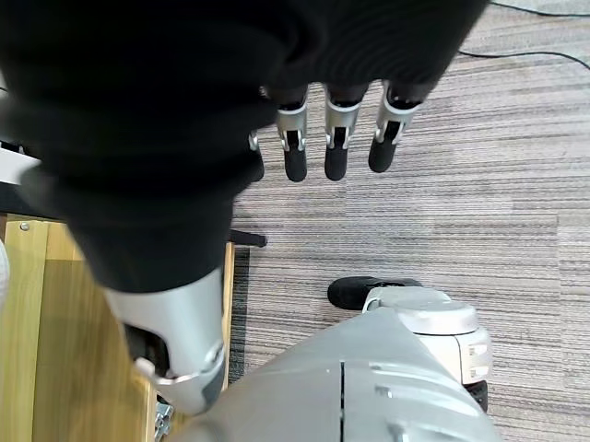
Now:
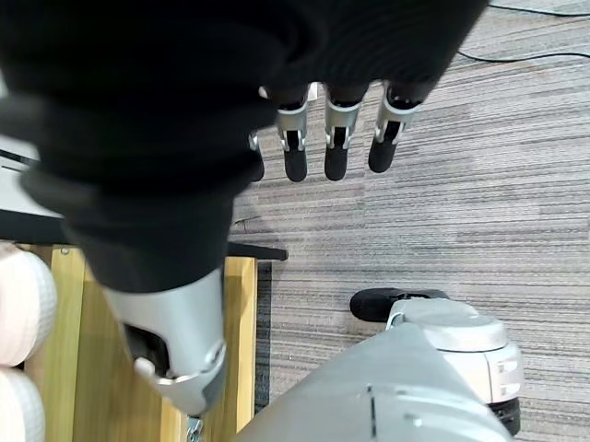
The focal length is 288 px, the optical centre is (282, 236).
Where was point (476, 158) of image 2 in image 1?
[455, 152]
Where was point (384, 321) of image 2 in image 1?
[360, 308]
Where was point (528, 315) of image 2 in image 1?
[497, 305]
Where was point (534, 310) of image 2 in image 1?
[502, 301]
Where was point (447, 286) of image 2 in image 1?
[422, 276]
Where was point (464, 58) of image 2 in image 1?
hidden
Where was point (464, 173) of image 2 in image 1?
[443, 166]
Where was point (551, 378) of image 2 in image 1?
[515, 366]
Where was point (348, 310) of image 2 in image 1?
[325, 298]
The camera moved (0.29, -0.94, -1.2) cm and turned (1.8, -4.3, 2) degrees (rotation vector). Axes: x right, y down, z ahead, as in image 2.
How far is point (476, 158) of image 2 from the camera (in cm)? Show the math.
In image 1: (455, 152)
Lens distortion: small
With the camera's turn undone = (455, 152) rotated by (-1.8, 4.3, -2) degrees = (481, 151)
Disparity in y = 151 - 158 = -7 px, too small to triangulate
Depth: about 53.4 cm
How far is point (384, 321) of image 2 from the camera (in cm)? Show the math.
In image 1: (360, 308)
Lens distortion: small
With the camera's turn undone = (360, 308) rotated by (-1.8, 4.3, -2) degrees = (387, 316)
Disparity in y = 316 - 321 = -5 px, too small to triangulate
Depth: about 56.1 cm
